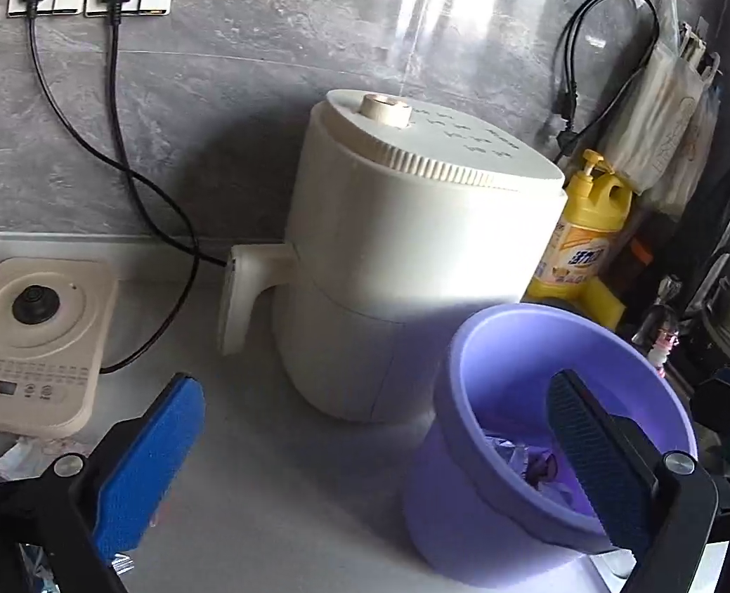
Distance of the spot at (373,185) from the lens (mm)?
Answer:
That's 262 mm.
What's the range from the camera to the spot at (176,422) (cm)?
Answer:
9.6 cm, roughly.
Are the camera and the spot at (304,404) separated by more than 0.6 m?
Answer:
no
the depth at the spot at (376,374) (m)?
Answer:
Close to 0.345 m.
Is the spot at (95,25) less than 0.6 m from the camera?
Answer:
yes
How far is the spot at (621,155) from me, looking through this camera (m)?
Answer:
0.518 m.
